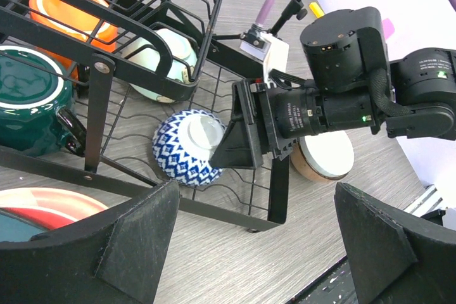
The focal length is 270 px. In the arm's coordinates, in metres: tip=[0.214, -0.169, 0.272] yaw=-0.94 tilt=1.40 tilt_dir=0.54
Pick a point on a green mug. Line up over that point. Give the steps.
Green mug: pixel (38, 126)
Where the gripper would land: (156, 252)
Offset right in the picture: about -0.147 m
Offset up in the picture: about 0.095 m
Picture right, in the arm's axes = (cos(yaw), sin(yaw)) = (cos(-0.94), sin(-0.94)) = (0.590, -0.808)
Picture up, in the arm's axes = (-sin(yaw), cos(yaw)) = (0.808, 0.590)
Move = offset right * picture right + offset up * picture up = -0.147 * (0.590, -0.808) + 0.095 * (0.808, 0.590) = (-0.010, 0.175) m
New position = tip + move = (0.214, -0.169) + (-0.010, 0.175) = (0.204, 0.006) m
Length of the move = sqrt((-0.010)^2 + 0.175^2) = 0.175 m
Lined up to begin with (within 0.02 m)? 0.175 >= 0.02, so no
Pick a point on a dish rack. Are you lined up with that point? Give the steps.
Dish rack: pixel (248, 205)
Where the gripper would land: (156, 252)
Offset right in the picture: about 0.123 m
Offset up in the picture: about 0.079 m
Picture right, in the arm's axes = (cos(yaw), sin(yaw)) = (cos(-0.94), sin(-0.94)) = (0.590, -0.808)
Picture up, in the arm's axes = (-sin(yaw), cos(yaw)) = (0.808, 0.590)
Move = offset right * picture right + offset up * picture up = 0.123 * (0.590, -0.808) + 0.079 * (0.808, 0.590) = (0.136, -0.053) m
New position = tip + move = (0.214, -0.169) + (0.136, -0.053) = (0.350, -0.222) m
Length of the move = sqrt(0.136^2 + (-0.053)^2) = 0.146 m
Lined up (within 0.02 m)? 0.146 >= 0.02, so no
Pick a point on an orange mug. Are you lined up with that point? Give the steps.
Orange mug: pixel (60, 12)
Where the gripper would land: (156, 252)
Offset right in the picture: about -0.165 m
Offset up in the picture: about 0.222 m
Picture right, in the arm's axes = (cos(yaw), sin(yaw)) = (cos(-0.94), sin(-0.94)) = (0.590, -0.808)
Picture up, in the arm's axes = (-sin(yaw), cos(yaw)) = (0.808, 0.590)
Move = offset right * picture right + offset up * picture up = -0.165 * (0.590, -0.808) + 0.222 * (0.808, 0.590) = (0.082, 0.264) m
New position = tip + move = (0.214, -0.169) + (0.082, 0.264) = (0.296, 0.095) m
Length of the move = sqrt(0.082^2 + 0.264^2) = 0.276 m
Lined up (within 0.02 m)? 0.276 >= 0.02, so no
